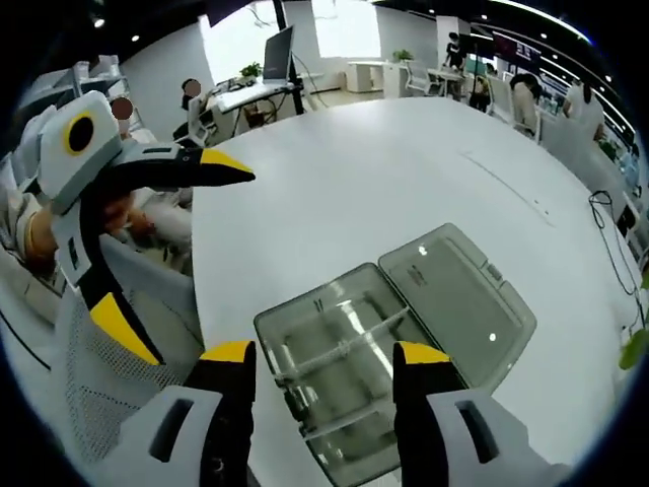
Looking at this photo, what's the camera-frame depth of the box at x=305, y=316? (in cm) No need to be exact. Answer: 20
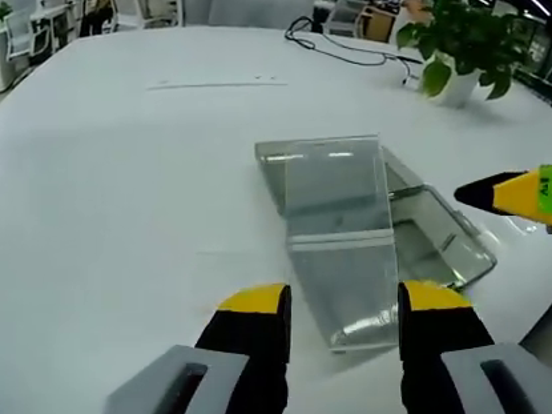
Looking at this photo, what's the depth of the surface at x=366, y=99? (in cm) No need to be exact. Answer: 53
